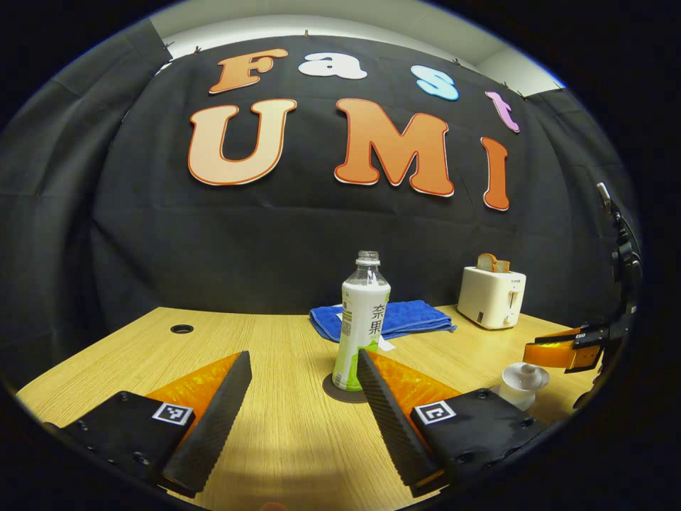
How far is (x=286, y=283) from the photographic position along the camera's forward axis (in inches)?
23.12

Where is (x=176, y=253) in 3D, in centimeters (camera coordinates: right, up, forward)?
(-43.1, 1.0, 49.0)

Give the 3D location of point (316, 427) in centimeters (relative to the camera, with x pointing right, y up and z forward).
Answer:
(-1.5, -22.8, 19.2)

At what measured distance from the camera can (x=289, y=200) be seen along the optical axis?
55.1 centimetres

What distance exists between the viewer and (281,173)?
0.54 metres

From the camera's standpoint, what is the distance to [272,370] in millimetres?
320

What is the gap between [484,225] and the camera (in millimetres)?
712

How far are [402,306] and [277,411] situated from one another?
0.49 meters

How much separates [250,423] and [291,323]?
371mm

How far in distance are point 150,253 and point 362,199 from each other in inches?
24.06

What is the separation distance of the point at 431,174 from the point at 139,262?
911 mm

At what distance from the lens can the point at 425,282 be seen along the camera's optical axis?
2.240 feet

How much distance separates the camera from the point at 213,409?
6.4 centimetres

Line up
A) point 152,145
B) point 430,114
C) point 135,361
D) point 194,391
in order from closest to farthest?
point 194,391
point 135,361
point 152,145
point 430,114

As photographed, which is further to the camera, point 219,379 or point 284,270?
point 284,270

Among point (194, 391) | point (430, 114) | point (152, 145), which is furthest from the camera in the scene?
point (430, 114)

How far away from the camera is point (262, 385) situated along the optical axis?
0.884 ft

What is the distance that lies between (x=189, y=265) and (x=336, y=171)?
48.7 cm

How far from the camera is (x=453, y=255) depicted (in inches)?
27.28

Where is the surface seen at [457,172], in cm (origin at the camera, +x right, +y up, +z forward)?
(40.6, 31.1, 64.4)

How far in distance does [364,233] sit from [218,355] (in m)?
0.48

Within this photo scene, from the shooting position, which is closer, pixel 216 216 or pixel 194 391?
pixel 194 391

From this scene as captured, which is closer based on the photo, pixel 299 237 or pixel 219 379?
pixel 219 379
